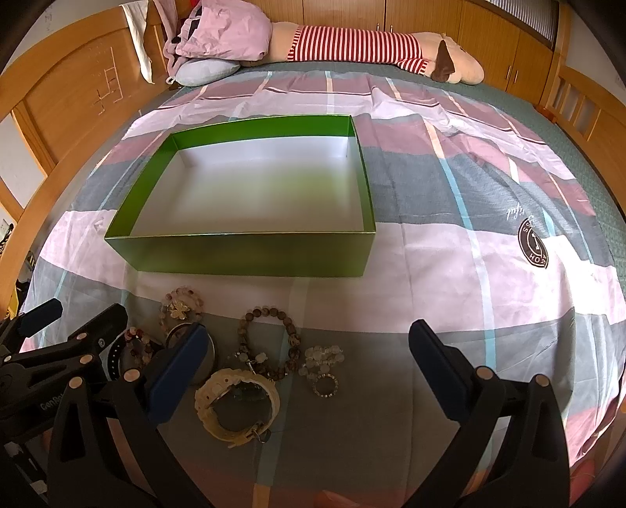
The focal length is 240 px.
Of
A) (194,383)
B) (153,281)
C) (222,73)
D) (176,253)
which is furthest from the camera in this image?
(222,73)

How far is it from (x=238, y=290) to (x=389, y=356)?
15.7 cm

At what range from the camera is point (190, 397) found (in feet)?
0.57

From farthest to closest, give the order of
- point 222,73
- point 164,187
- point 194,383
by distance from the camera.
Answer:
point 222,73 > point 164,187 > point 194,383

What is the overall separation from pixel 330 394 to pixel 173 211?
0.30 meters

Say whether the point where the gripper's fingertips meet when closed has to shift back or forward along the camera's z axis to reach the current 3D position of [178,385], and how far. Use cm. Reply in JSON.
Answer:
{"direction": "back", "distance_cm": 5.9}

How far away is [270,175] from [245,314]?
196 mm

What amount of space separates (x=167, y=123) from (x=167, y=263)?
479 millimetres

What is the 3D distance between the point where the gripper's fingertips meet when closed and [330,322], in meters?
0.09

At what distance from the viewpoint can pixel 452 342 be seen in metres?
0.19

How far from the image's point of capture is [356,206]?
282mm

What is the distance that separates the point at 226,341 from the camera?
0.20m

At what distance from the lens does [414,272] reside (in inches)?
9.17

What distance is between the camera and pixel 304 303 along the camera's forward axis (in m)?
0.22

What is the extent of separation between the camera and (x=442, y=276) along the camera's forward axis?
22.8 cm

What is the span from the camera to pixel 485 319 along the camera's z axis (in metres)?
0.20

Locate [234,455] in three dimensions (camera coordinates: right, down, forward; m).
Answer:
(-0.065, 0.173, 0.146)

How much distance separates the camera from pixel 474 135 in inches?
14.83

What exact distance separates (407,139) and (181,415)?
0.50 metres

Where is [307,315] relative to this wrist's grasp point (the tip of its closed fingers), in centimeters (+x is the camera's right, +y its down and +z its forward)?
(-0.3, 1.9, 8.6)

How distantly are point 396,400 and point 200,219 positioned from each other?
11.64 inches

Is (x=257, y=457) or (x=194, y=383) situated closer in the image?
(x=257, y=457)

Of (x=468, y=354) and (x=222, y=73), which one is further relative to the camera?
(x=222, y=73)

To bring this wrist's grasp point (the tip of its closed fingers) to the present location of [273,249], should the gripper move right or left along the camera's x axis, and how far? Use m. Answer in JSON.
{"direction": "left", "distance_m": 0.031}

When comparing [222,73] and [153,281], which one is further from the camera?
[222,73]

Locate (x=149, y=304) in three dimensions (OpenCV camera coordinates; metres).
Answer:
(-0.180, 0.055, 0.223)

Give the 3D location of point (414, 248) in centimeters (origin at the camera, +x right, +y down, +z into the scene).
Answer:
(11.4, -0.7, 24.7)
